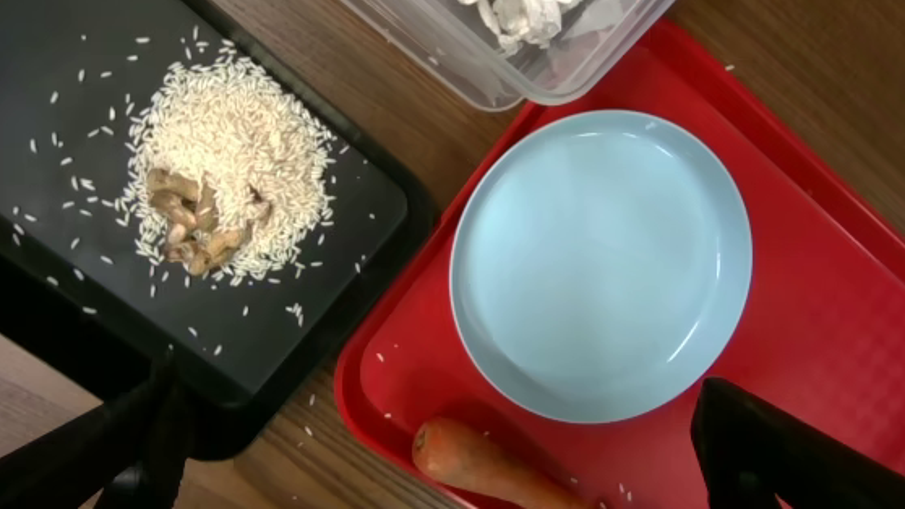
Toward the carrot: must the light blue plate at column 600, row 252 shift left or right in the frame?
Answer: left
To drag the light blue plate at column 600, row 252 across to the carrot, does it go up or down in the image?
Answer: down
